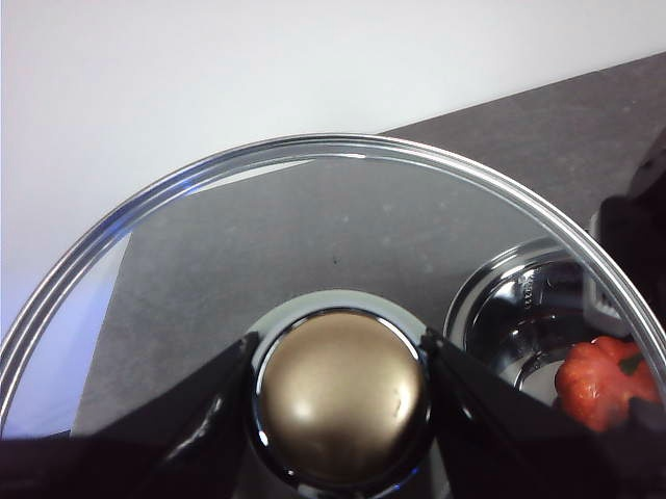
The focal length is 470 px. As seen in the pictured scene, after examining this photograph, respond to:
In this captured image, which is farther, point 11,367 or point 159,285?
point 159,285

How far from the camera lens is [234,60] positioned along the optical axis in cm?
71.0

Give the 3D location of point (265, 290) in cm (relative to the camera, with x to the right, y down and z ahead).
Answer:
(-10.3, 5.6, 65.0)

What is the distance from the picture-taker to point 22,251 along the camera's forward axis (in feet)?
2.831

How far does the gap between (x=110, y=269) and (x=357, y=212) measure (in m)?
0.458

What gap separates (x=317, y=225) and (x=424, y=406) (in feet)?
2.055

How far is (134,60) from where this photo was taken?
0.686 meters

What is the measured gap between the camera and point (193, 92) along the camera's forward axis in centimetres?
73.0

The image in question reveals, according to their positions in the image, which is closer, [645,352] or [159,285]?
[645,352]

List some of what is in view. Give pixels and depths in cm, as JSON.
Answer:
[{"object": "lid", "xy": [312, 239], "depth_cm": 70.2}]

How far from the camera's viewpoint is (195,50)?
0.690 metres

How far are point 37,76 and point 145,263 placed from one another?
30.6cm

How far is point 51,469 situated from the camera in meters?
0.052

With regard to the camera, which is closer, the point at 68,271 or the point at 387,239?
the point at 68,271

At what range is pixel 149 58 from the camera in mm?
687

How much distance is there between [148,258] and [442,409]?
0.738 meters

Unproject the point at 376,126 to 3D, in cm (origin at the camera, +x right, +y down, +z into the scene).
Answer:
(6.2, -21.7, 82.7)

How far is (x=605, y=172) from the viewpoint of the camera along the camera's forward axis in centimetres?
65.0
